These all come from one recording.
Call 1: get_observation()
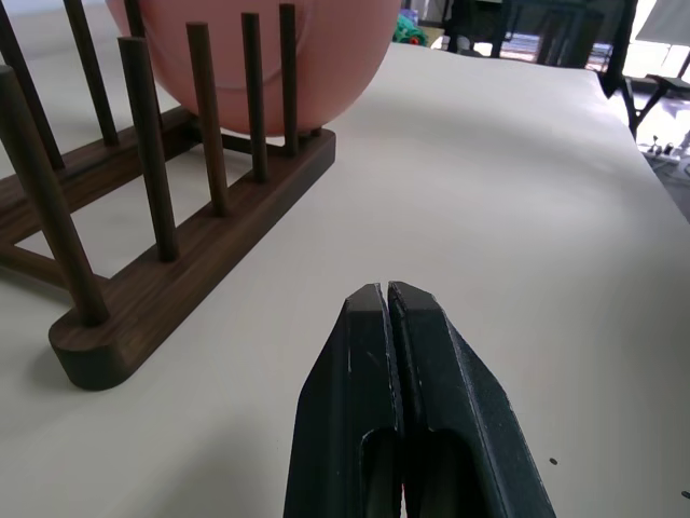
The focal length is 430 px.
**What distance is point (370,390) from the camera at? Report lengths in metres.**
Close to 0.063 m.

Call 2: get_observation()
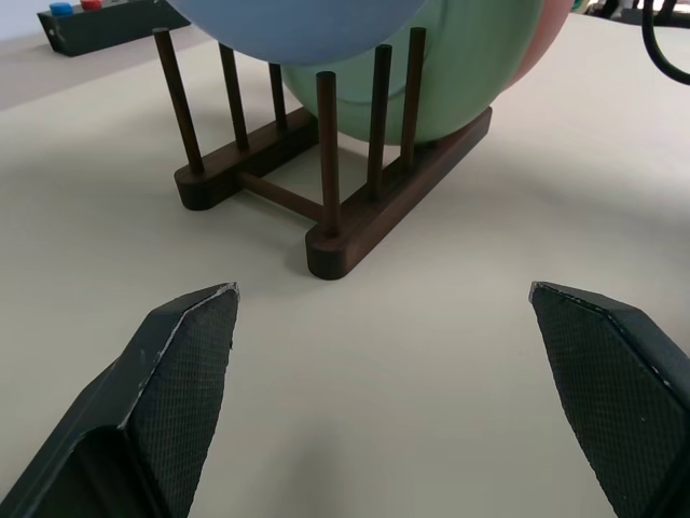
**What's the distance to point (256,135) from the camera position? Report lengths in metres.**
Approximately 0.307 m.

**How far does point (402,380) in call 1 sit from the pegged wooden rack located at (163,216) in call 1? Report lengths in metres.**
Around 0.131 m.

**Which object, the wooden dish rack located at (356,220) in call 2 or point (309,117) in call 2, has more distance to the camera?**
I think point (309,117) in call 2.

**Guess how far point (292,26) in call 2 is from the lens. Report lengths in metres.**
Somewhere near 0.162 m.

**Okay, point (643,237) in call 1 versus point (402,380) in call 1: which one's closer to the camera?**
The closer one is point (402,380) in call 1.

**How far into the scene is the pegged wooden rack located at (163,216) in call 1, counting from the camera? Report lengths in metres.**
I'd say 0.165 m.

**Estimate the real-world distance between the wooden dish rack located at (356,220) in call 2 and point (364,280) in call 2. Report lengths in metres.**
Roughly 0.034 m in a straight line.

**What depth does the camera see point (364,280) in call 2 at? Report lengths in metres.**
Point (364,280) in call 2 sits about 0.218 m away.

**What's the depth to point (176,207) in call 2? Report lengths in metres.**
The depth is 0.266 m.

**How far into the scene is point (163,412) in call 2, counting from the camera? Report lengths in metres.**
Maybe 0.064 m.

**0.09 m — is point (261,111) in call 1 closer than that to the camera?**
no

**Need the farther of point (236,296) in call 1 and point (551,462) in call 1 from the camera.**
point (236,296) in call 1

